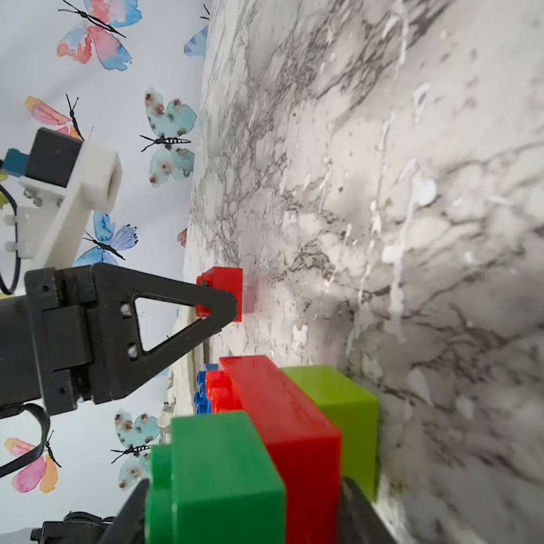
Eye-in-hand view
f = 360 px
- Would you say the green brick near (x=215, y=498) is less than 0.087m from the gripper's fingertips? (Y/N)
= Y.
